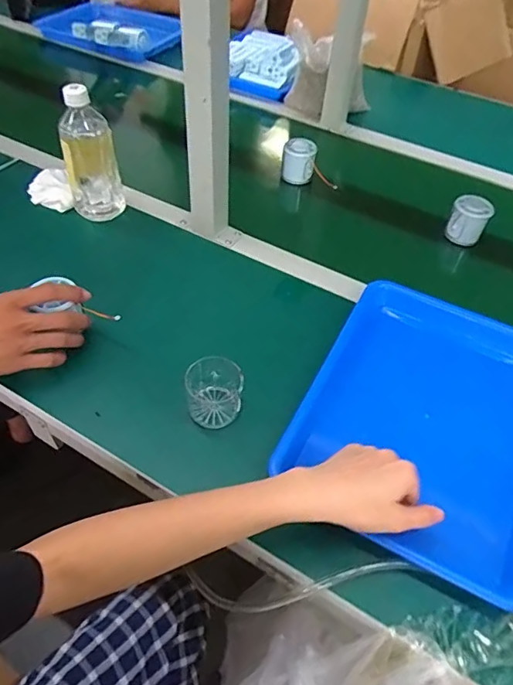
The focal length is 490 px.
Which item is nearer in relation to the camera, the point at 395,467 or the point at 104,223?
the point at 395,467

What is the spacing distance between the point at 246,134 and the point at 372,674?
1007mm

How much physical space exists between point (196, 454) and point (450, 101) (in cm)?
104.6

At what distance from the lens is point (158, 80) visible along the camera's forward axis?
122.9 centimetres

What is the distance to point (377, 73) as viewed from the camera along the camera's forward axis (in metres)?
1.226

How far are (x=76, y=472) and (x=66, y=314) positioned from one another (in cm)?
76.5

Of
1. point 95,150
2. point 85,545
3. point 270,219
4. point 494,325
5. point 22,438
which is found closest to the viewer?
point 85,545

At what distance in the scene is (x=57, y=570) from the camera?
0.367 m

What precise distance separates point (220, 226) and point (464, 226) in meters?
0.370

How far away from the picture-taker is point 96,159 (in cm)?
69.1

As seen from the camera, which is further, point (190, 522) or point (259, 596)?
point (259, 596)

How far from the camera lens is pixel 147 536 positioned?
0.391m

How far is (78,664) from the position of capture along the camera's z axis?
0.573 meters

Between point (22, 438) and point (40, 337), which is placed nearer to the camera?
point (40, 337)

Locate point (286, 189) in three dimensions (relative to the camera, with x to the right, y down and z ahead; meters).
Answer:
(0.054, -0.278, 0.886)

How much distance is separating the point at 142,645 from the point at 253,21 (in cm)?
161.9

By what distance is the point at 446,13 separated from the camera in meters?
1.181

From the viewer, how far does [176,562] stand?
40.2cm

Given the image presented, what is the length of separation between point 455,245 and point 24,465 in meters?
1.069

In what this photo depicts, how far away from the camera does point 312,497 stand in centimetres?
39.6

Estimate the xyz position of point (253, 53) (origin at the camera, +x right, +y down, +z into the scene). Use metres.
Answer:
(-0.006, -0.628, 1.065)

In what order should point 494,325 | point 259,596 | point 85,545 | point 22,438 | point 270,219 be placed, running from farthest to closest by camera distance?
point 22,438, point 270,219, point 259,596, point 494,325, point 85,545

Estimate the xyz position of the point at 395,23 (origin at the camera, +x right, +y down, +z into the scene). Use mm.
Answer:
(328, -750, 1152)
